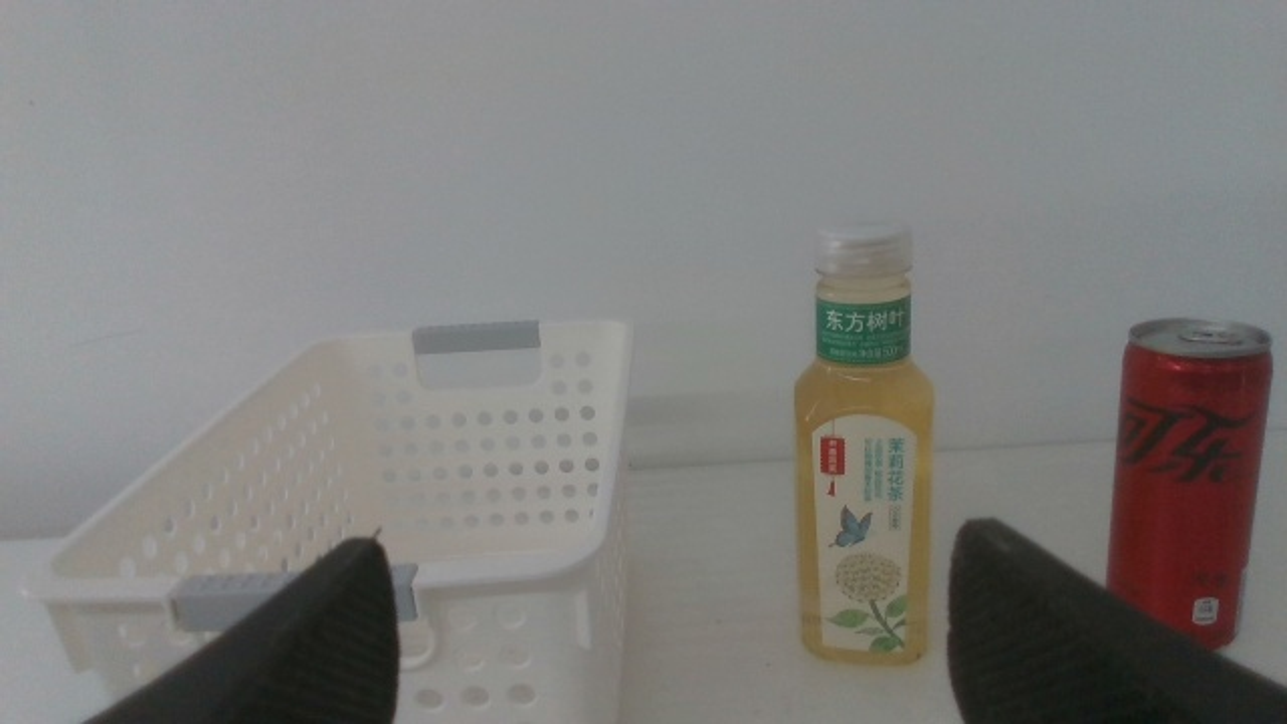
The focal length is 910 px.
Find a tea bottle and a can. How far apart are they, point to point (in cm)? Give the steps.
Tea bottle: at (861, 483), depth ≈ 39.0 cm
Can: at (1191, 473), depth ≈ 37.5 cm
Offset across the image ≈ 13.2 cm
Depth offset = 39.0 − 37.5 = 1.5 cm
Distance = √(offset across the image² + depth offset²) = √(13.2² + 1.5²) = 13.3 cm
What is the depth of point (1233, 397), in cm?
35.4
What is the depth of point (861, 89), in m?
0.56
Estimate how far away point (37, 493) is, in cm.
68.9
